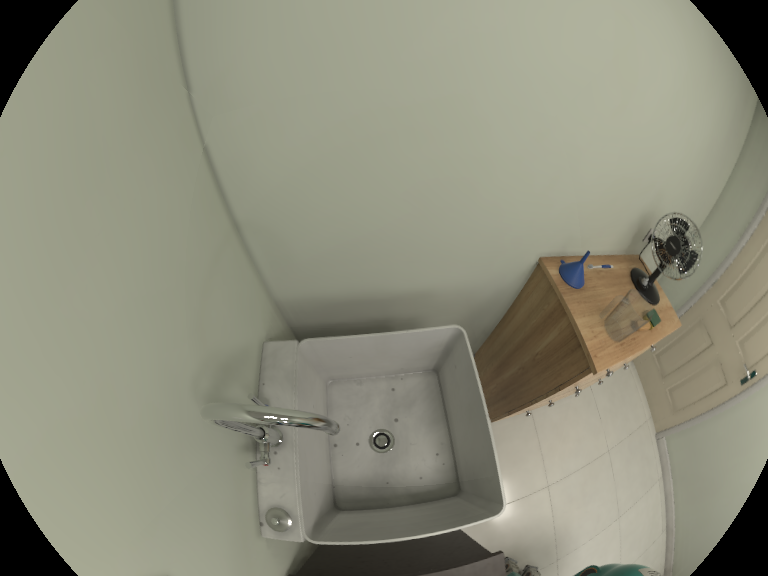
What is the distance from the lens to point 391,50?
299 millimetres

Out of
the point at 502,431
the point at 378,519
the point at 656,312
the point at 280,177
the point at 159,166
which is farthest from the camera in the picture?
the point at 502,431

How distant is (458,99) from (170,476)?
80.6 centimetres

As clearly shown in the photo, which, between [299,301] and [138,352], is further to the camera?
[299,301]

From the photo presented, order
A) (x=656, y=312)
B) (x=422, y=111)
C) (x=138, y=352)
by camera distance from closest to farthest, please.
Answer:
(x=138, y=352) → (x=422, y=111) → (x=656, y=312)

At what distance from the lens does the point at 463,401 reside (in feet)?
2.288

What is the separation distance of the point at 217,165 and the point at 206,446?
56.0 cm

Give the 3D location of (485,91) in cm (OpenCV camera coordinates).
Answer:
(19.9, -38.5, 36.3)

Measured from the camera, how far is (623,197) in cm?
56.7

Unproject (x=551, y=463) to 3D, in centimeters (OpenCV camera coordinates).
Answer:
(104.1, 109.1, 106.1)

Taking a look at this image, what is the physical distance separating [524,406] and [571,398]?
0.846 m

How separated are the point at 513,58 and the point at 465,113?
16.6 centimetres

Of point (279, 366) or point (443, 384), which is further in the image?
point (443, 384)

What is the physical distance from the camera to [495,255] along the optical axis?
2.480 feet

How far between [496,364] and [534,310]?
44.6 cm

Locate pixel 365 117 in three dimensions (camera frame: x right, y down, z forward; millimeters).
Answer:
(-35, -321, 402)

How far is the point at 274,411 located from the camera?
0.828 ft

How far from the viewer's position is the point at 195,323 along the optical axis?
36.9cm

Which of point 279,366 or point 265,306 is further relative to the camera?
point 265,306

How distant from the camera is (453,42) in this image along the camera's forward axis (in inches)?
11.22

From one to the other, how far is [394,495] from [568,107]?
47.87 inches

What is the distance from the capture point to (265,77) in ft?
0.994

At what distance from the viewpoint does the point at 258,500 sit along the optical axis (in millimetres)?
404
